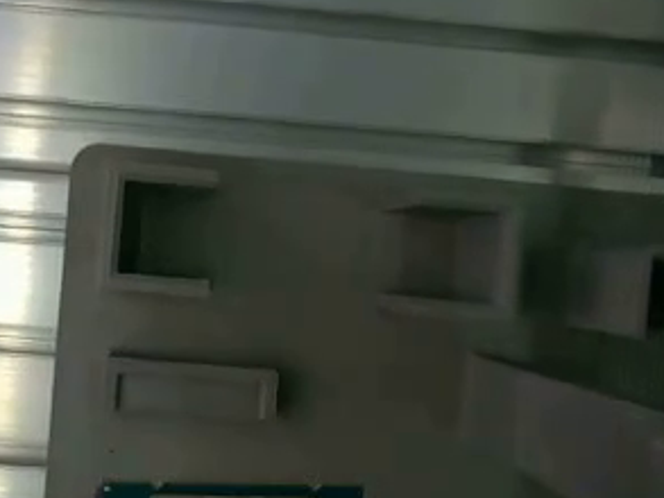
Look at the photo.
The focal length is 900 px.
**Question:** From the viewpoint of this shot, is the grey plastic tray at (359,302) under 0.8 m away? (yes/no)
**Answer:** Yes

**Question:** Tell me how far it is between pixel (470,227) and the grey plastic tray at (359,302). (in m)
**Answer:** 0.045 m

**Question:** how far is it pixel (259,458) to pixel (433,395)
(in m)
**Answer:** 0.065 m

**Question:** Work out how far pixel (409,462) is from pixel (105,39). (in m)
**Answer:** 0.182 m

